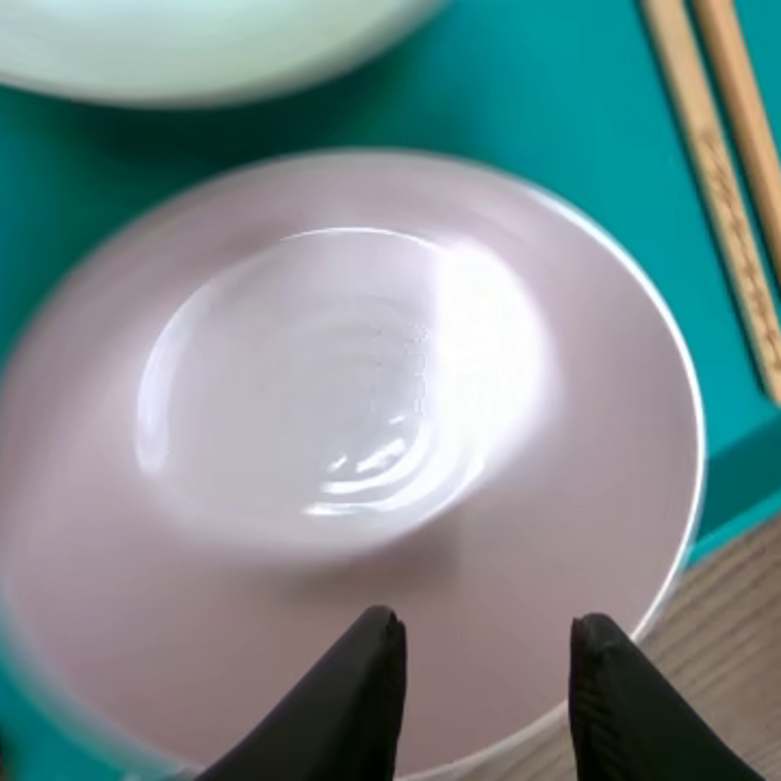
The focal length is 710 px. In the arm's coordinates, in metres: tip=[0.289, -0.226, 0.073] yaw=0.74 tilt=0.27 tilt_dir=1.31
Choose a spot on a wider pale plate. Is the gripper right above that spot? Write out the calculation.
Wider pale plate: pixel (350, 380)
Going straight down, the gripper lands at: (417, 453)
Error right in the image ≈ -0.013 m
Error up in the image ≈ 0.017 m
Image right, in the arm's axes = (cos(yaw), sin(yaw)) = (cos(0.74), sin(0.74)) = (0.738, 0.674)
Image up, in the arm's axes = (-sin(yaw), cos(yaw)) = (-0.674, 0.738)
Move = error right * image right + error up * image up = -0.013 * (0.738, 0.674) + 0.017 * (-0.674, 0.738) = (-0.021, 0.004) m
Goal = tip + move = (0.289, -0.226) + (-0.021, 0.004) = (0.268, -0.222) m
Distance to move = sqrt((-0.021)^2 + 0.004^2) = 0.021 m
Lined up (within 0.02 m)? 0.021 >= 0.02, so no
